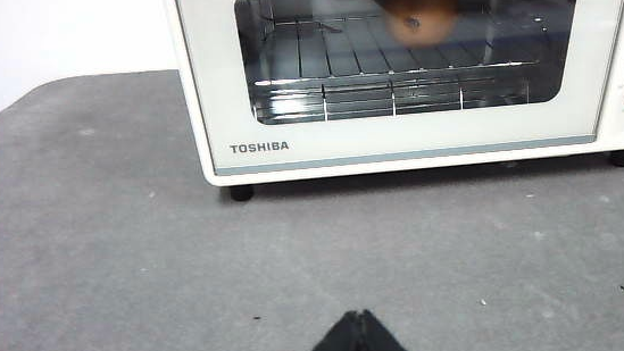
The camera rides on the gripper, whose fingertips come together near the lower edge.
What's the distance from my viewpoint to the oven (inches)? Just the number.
14.6
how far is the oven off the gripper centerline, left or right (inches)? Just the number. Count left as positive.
-5.7
